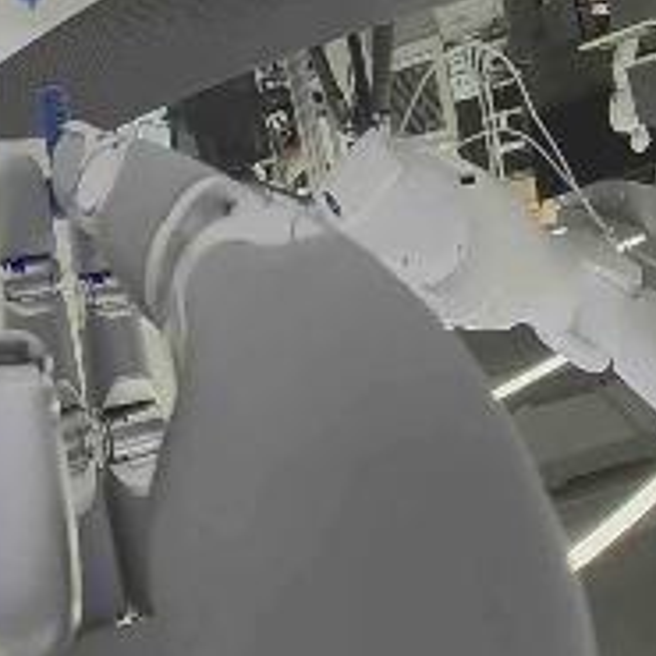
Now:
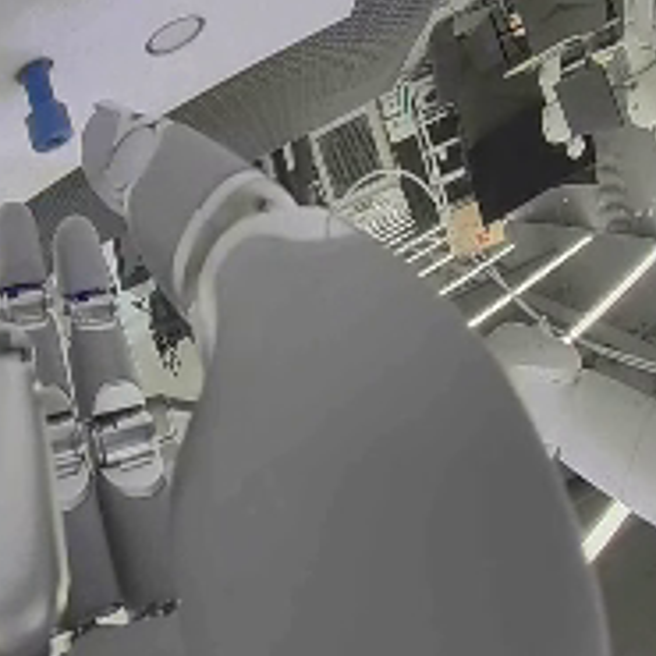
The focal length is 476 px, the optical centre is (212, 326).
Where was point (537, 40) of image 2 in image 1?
[616, 15]
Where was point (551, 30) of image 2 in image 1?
[632, 5]
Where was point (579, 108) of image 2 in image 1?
[649, 99]
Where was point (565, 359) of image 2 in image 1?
[629, 270]
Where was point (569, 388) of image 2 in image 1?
[629, 297]
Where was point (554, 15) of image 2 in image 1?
out of view
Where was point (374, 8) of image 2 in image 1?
out of view
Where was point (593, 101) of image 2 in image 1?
out of view
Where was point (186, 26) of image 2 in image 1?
out of view
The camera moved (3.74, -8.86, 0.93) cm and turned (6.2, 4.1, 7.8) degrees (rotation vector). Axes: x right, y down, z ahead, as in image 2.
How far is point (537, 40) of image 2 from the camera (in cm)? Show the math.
In image 1: (616, 15)
Lens distortion: too large to triangulate
Depth by eye: about 114.2 cm
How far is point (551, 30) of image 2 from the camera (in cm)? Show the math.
In image 1: (632, 5)
Lens distortion: too large to triangulate
Depth by eye: about 111.6 cm
